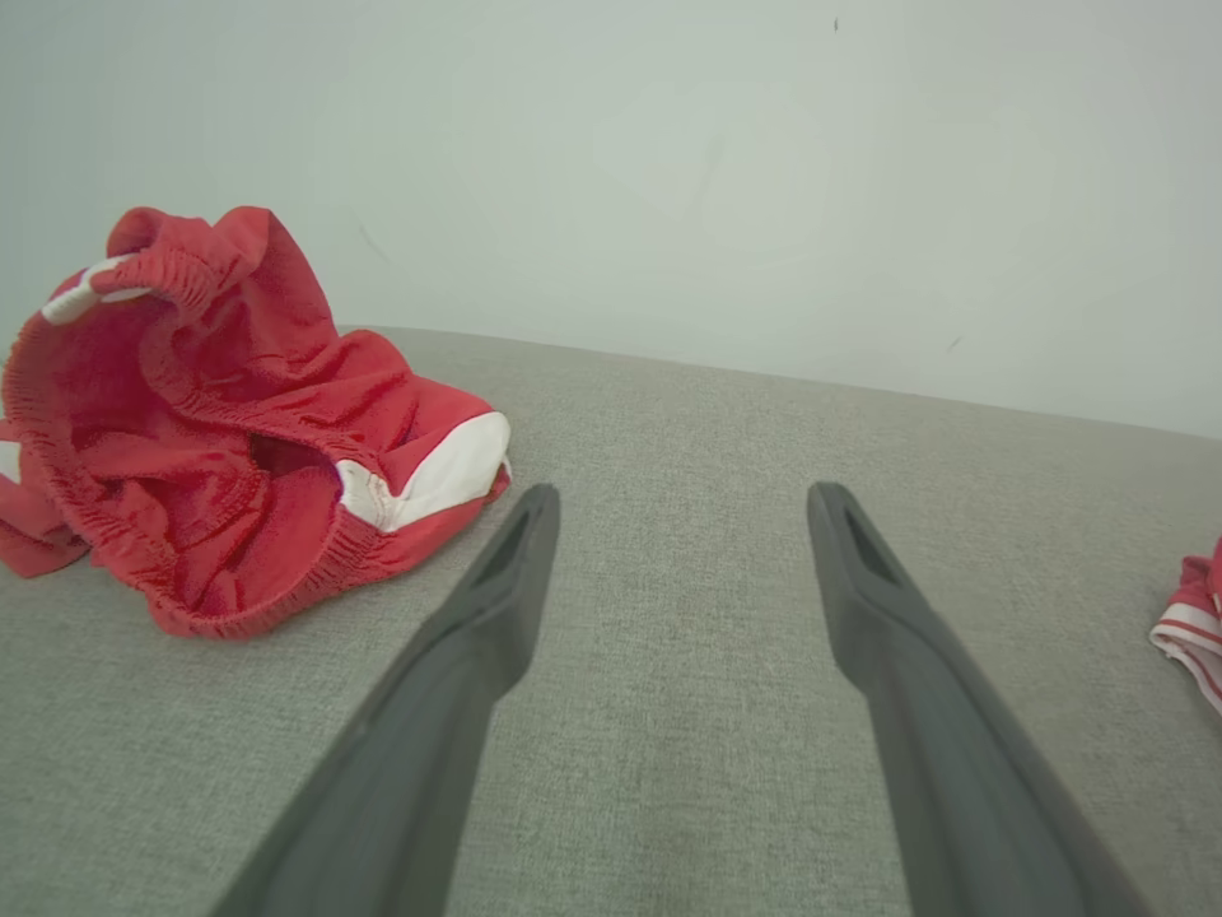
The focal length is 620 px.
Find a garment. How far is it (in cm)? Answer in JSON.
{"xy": [224, 447], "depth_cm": 24.6}
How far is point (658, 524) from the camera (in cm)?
28.4
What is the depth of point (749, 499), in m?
0.309
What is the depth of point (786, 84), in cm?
51.3
